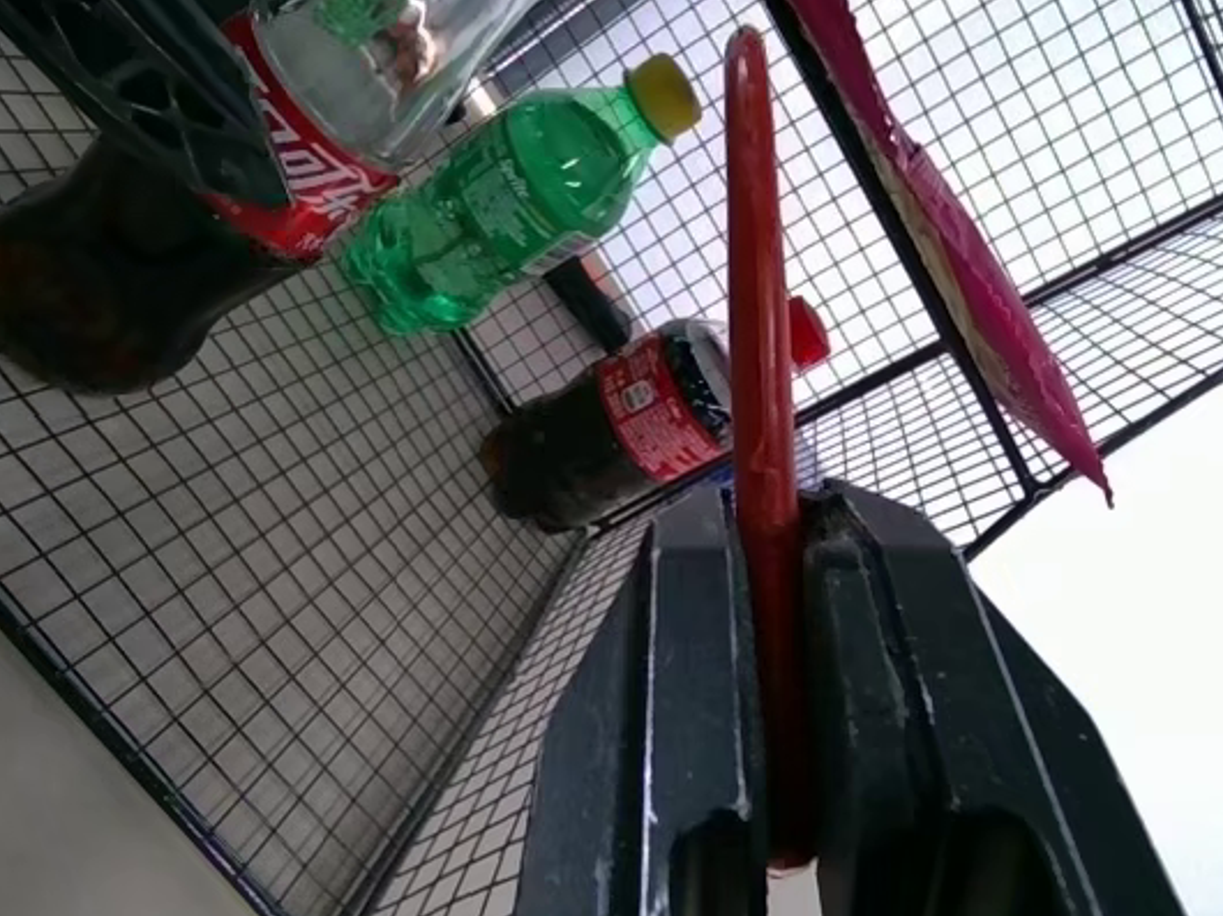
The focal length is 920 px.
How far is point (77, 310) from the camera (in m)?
0.22
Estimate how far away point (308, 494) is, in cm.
30.4
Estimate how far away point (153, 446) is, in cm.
25.8
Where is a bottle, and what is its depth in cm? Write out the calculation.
Location: (524, 192)
Edge pixels: (372, 297), (689, 82)
Apparent size = sqrt((689 - 372)**2 + (297 - 82)**2) = 383 px
True size ~ 15.3 cm
Distance from the camera = focal length * true size / apparent size = 920 * 15.3 / 383 = 36.8 cm
